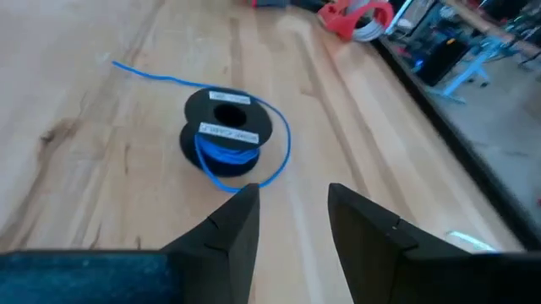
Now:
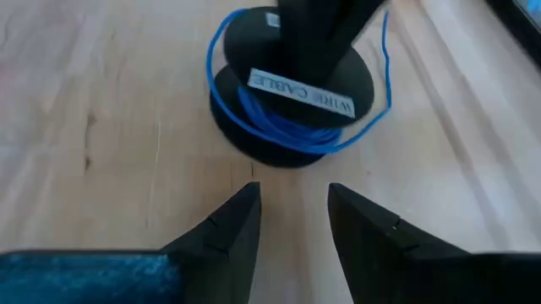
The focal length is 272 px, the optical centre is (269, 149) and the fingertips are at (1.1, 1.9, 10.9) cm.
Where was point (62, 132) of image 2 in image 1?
[112, 154]
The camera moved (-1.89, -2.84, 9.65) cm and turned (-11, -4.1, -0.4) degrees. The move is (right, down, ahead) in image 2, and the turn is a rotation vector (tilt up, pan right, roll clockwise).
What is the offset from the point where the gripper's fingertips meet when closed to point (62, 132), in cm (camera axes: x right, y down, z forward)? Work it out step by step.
Match in image 1: (112, 154)
Lens distortion: small
With the camera's turn undone = (112, 154) rotated by (11, 4.1, 0.4) degrees = (135, 101)
Shift in x = 135 − 62 = 73 px
Pixels from centre = 135 − 269 = -134 px
Depth = (focal length × move right − pixels from centre × move ahead) ÷ shift = (272 × (-1.89) − (-134) × 9.65) ÷ 73 = (-514.08 − (-1293.1)) ÷ 73 = 779.02 ÷ 73 = 10.7 cm
Right of the camera = (x − centre x) × depth ÷ focal length = (62 − 269) × 10.7 ÷ 272 = -8.1 cm
Down from the camera = (y − centre y) × depth ÷ focal length = (132 − 149) × 10.7 ÷ 272 = -0.7 cm
Offset = (right, down, depth) − fingertips = (-8.1, -0.7, 10.7) − (1.1, 1.9, 10.9) = (-9.2, -2.6, -0.2) cm
Between the fingers? no
